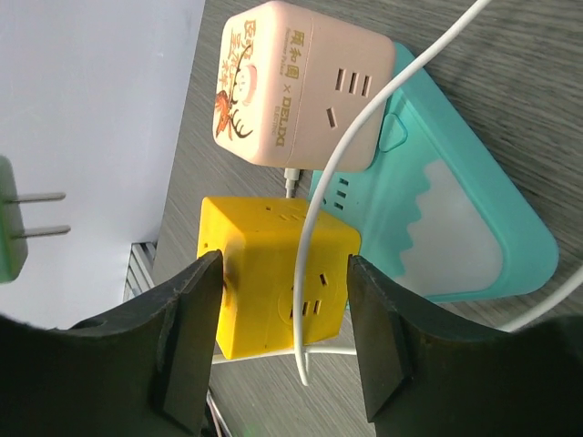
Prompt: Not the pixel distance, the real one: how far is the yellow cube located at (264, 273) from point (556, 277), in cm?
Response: It's about 11.6 centimeters.

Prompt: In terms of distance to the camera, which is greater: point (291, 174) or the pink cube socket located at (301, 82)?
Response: Point (291, 174) is deeper.

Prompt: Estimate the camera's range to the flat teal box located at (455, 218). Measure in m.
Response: About 0.123 meters.

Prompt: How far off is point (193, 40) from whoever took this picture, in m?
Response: It's about 0.405 meters away.

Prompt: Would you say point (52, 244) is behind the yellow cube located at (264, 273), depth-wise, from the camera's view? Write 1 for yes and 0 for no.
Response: 1

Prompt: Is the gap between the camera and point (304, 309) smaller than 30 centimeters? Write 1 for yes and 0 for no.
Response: 1

